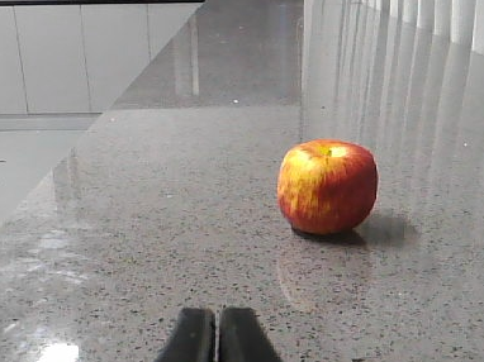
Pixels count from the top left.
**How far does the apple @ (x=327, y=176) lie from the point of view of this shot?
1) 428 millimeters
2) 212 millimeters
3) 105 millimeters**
1)

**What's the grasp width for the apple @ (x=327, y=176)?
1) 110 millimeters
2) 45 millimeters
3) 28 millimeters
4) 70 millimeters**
4)

